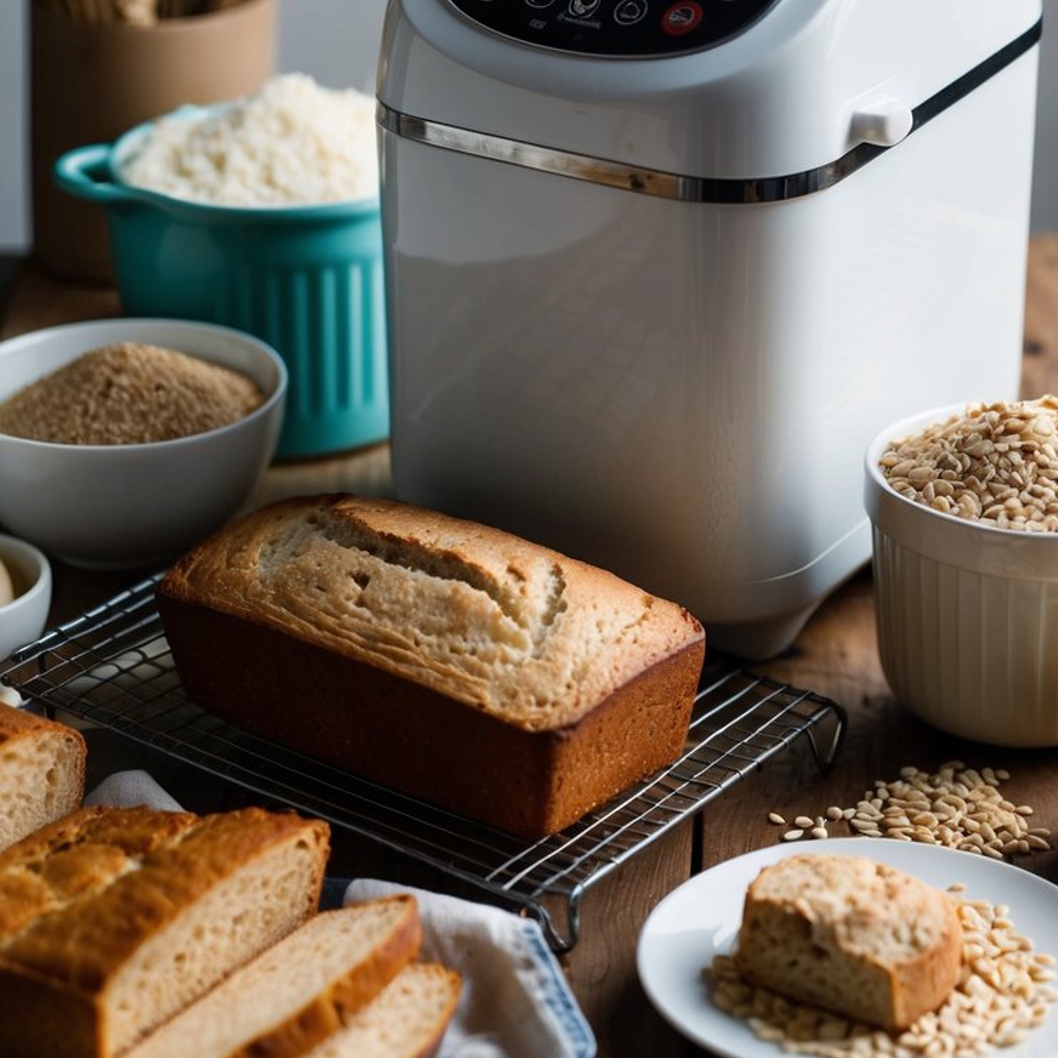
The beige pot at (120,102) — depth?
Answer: I'd estimate 1448 millimetres.
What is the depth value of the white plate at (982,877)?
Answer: I'd estimate 999 millimetres.
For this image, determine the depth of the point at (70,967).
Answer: I'd say 912 millimetres.
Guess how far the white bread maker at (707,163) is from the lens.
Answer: That's 1036 millimetres.
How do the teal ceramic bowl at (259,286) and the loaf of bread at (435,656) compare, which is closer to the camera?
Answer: The loaf of bread is nearer.
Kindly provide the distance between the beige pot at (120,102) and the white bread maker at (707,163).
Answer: Around 492 millimetres, point to point.
